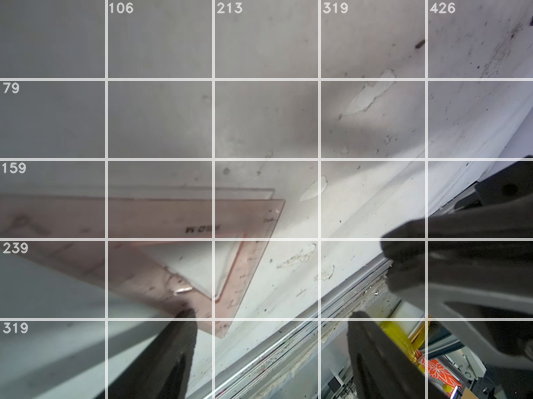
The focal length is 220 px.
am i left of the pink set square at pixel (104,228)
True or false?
false
